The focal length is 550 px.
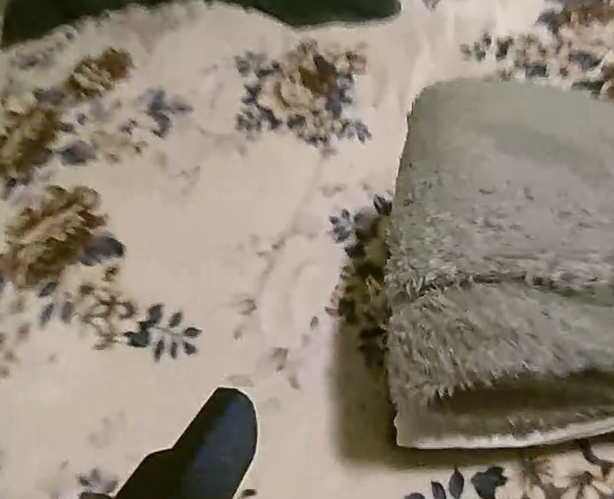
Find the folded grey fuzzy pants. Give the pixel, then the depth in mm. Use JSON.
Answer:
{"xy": [571, 247], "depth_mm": 286}

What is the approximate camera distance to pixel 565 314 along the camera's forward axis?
0.890ft

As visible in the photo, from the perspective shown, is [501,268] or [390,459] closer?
[501,268]

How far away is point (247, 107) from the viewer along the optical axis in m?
0.704

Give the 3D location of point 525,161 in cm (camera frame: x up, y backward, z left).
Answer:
(5.7, -32.8, -13.7)

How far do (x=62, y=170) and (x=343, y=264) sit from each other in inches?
17.16

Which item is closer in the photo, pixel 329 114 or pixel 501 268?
pixel 501 268

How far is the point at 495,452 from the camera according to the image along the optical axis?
0.407 meters

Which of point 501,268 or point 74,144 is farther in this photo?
point 74,144

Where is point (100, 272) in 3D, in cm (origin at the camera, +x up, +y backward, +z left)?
(-2.6, -60.4, 24.0)

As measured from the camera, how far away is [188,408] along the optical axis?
0.496 m

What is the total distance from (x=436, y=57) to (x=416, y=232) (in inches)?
18.14

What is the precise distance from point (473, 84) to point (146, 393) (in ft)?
1.328

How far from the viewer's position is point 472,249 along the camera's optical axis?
0.968ft

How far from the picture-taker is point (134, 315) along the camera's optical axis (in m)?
0.565

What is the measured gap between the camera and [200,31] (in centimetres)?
82.8

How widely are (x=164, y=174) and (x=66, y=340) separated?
230mm

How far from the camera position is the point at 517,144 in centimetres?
33.6
